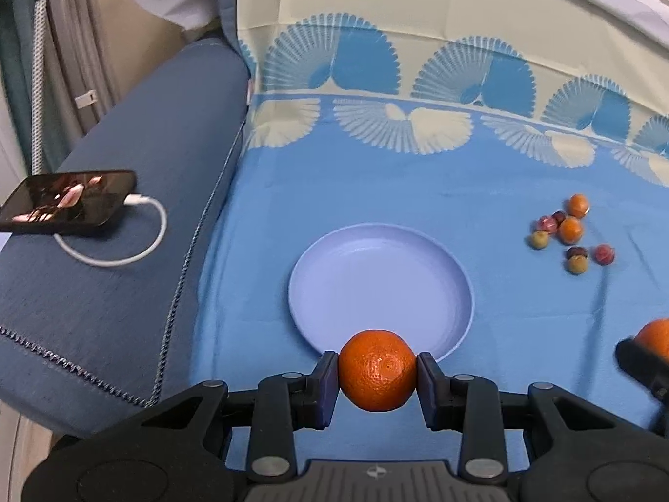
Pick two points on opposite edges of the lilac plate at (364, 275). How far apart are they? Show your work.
Real size ≈ 20.2 cm
Edge pixels: (289, 283), (472, 296)
Size in the image = √((472 − 289)² + (296 − 283)²) = 183 px
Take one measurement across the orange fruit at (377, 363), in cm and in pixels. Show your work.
Real size ≈ 3.1 cm
Edge pixels: (377, 330), (377, 411)
Size in the image = 411 − 330 = 81 px
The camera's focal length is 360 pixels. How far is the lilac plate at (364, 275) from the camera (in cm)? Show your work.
Distance from the camera = focal length × real size ÷ size in the image = 360 × 20.2 ÷ 183 = 39.7 cm
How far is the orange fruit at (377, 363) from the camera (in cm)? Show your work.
Distance from the camera = focal length × real size ÷ size in the image = 360 × 3.1 ÷ 81 = 13.8 cm
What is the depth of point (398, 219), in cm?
50.1
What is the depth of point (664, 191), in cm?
63.0
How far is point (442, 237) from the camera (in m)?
0.485
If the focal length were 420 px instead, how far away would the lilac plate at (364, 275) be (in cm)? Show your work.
Distance from the camera = focal length × real size ÷ size in the image = 420 × 20.2 ÷ 183 = 46.4 cm
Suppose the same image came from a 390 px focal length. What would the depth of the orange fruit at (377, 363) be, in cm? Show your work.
Distance from the camera = focal length × real size ÷ size in the image = 390 × 3.1 ÷ 81 = 14.9 cm
